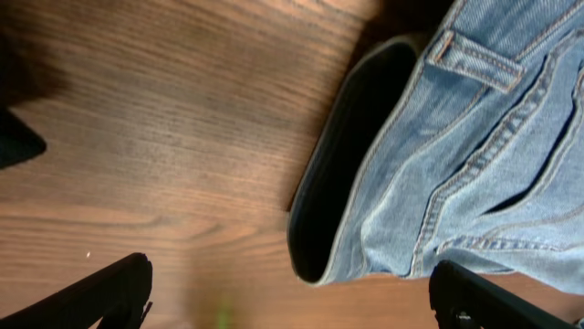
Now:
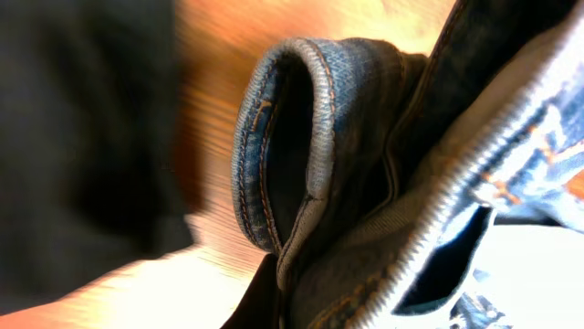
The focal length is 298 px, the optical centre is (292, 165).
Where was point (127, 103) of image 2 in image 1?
out of view
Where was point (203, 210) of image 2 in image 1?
[52, 89]
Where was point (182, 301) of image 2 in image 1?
[84, 221]
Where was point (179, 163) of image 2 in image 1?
out of view
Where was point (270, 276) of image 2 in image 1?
on the gripper
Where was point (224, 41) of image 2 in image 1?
out of view
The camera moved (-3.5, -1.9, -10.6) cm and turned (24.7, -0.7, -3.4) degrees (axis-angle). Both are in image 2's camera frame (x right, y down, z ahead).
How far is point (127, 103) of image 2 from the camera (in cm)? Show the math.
In image 1: out of view, so can't triangulate
Estimated depth ≈ 20.2 cm
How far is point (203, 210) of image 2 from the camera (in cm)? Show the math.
In image 1: (52, 89)
Lens distortion: small
Corrected for the turn = (52, 89) rotated by (-24.7, 0.7, 3.4) degrees = (65, 206)
Shift in x = 65 − 203 = -138 px
Pixels from centre = 65 − 292 = -227 px
Depth = (focal length × move right − pixels from centre × move ahead) / shift = (298 × (-3.5) − (-227) × (-10.6)) / (-138) = (-1043 − 2406.2) / (-138) = -3449.2 / (-138) = 25.0 cm
